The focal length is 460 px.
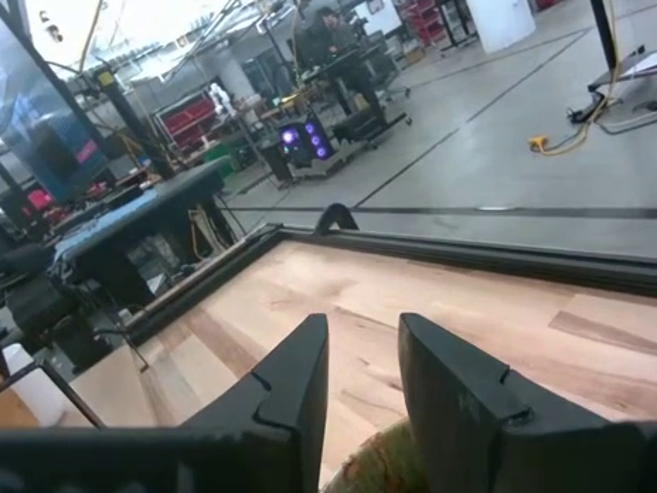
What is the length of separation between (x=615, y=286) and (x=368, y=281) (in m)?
0.257

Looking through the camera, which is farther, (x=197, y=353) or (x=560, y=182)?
(x=560, y=182)

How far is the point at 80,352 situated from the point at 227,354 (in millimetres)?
277

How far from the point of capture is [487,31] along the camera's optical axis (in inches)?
203.17

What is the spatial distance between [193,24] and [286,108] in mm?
1260

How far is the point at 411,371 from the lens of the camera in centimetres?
9.3

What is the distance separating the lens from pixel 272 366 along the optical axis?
0.246ft

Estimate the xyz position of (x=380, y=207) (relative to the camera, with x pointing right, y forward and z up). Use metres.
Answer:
(0.382, 3.439, 0.289)

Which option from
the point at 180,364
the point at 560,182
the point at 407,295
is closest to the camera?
the point at 407,295

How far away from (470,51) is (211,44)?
3179 mm

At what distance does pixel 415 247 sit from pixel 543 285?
0.169 metres

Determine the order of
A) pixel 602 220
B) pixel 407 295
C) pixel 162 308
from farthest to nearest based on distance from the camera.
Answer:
pixel 602 220, pixel 162 308, pixel 407 295

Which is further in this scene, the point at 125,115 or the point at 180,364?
the point at 125,115

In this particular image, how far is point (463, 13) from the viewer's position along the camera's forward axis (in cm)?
548.7

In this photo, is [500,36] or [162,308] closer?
[162,308]

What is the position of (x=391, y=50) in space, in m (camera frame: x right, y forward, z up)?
(0.739, 5.426, 2.306)

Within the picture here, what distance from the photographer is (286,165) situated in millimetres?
5331

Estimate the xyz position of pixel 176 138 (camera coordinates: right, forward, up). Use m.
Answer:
(-1.628, 4.869, 1.155)

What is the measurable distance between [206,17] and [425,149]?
8.778 ft

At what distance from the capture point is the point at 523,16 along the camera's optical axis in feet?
16.497

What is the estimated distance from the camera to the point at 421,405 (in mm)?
88

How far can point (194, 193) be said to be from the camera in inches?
46.05

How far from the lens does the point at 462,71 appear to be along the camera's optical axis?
18.233ft
